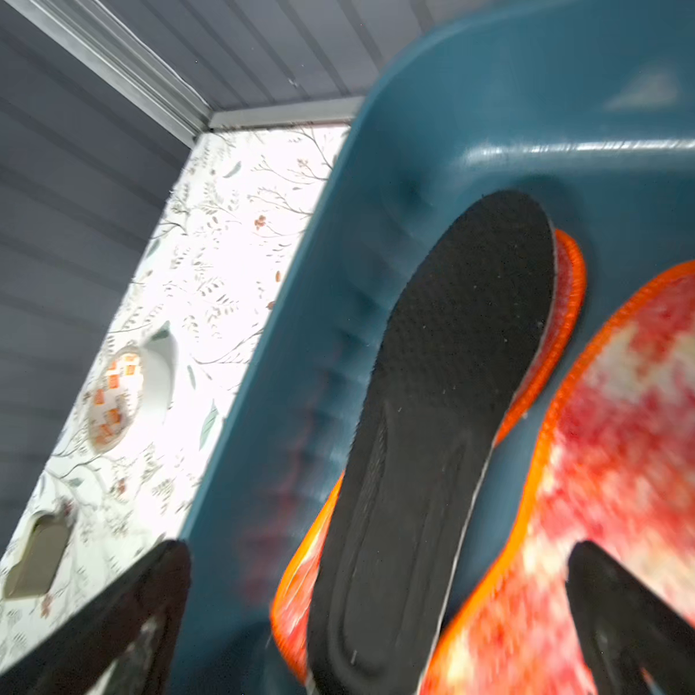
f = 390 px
The black insole @ <443, 391> sits 9.6cm from the gripper's fingertips.
